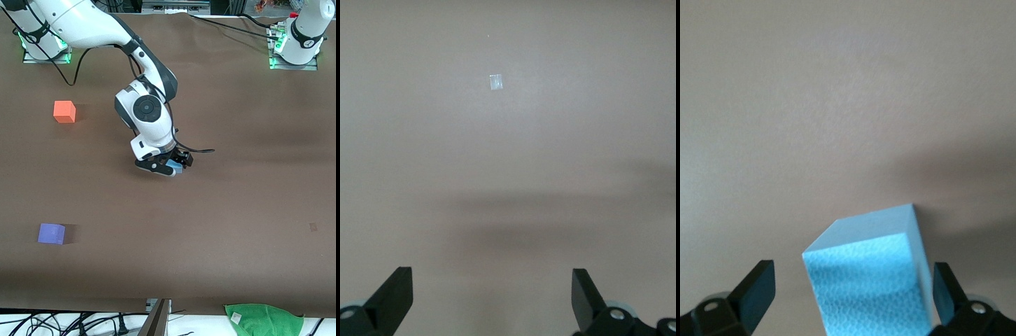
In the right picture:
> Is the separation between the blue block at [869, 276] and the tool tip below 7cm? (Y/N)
Y
